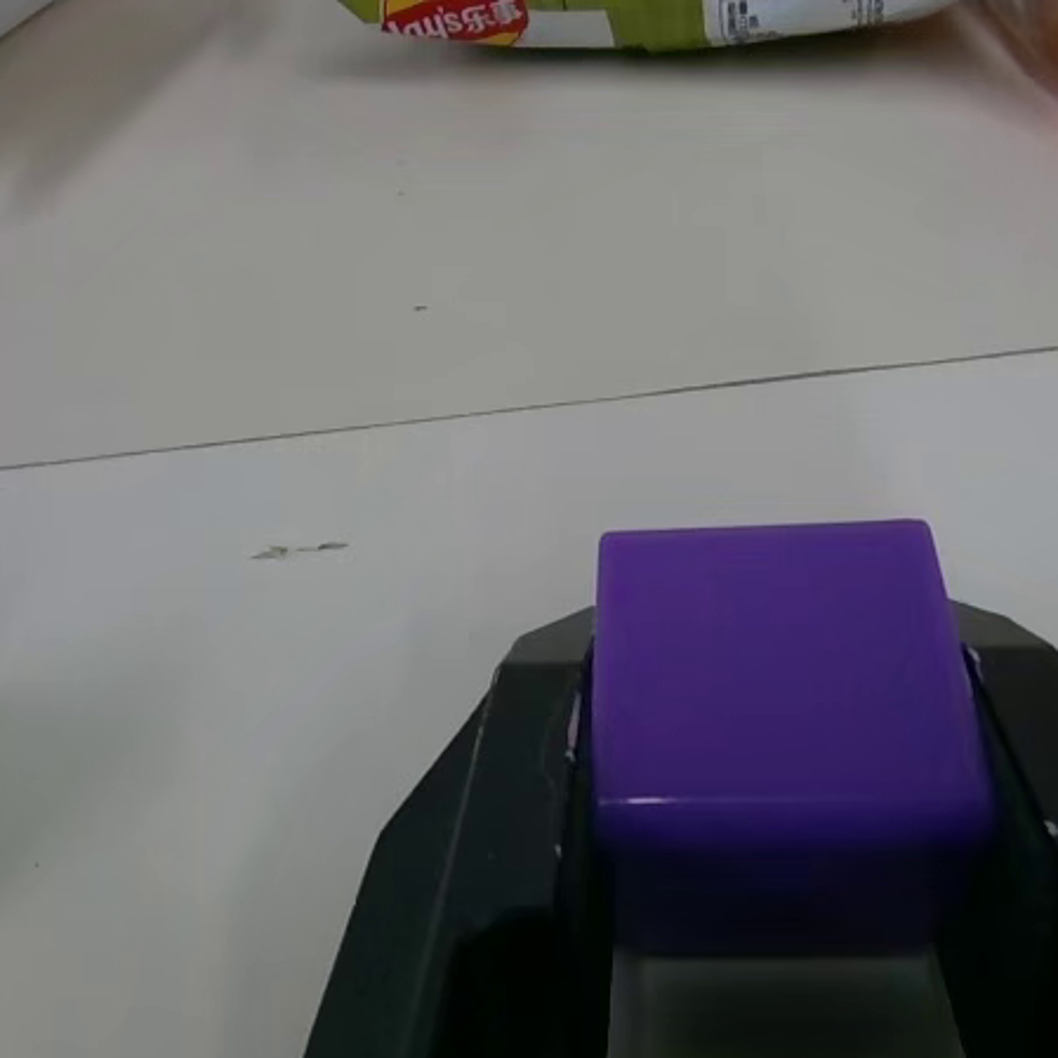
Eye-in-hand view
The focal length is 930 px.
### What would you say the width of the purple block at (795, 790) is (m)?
around 0.028 m

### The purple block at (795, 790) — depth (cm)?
around 6.4 cm

